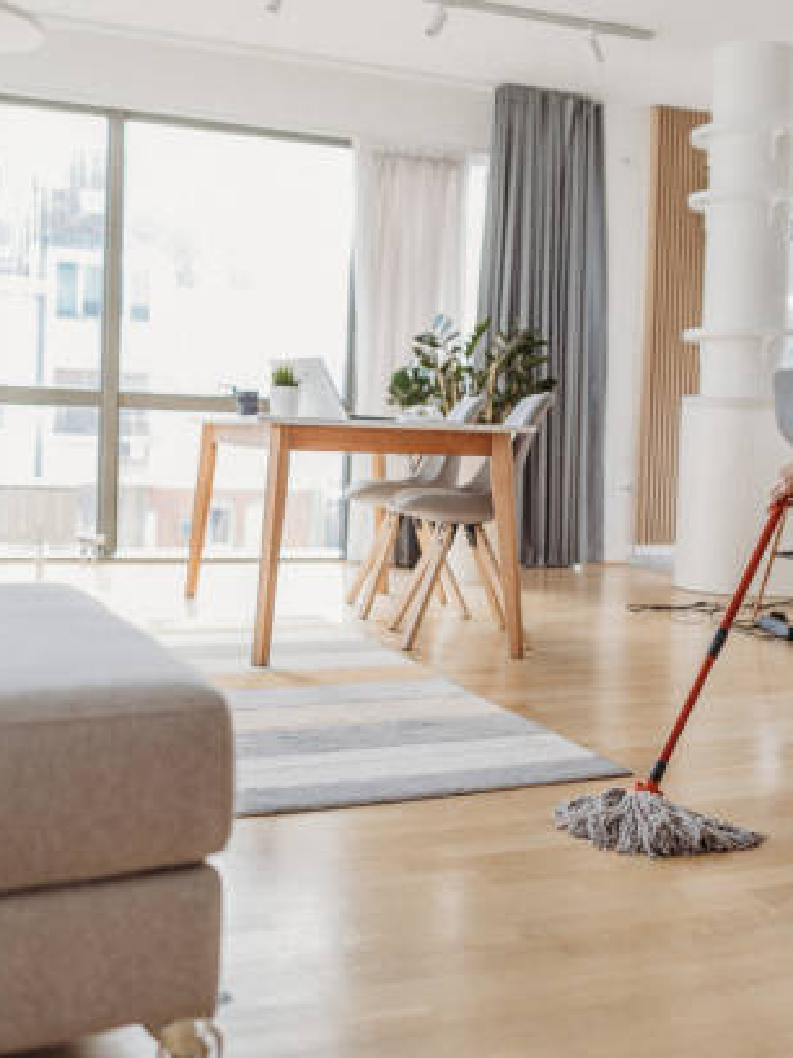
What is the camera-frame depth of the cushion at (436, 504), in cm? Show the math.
Edges: (392, 507), (492, 507)
True size across the view ≈ 30.7 cm
Size in the image = 492 - 392 = 100 px
Focal length ≈ 1240 px
Depth = focal length * true size / size in the image = 1240 * 30.7 / 100 = 380.7 cm
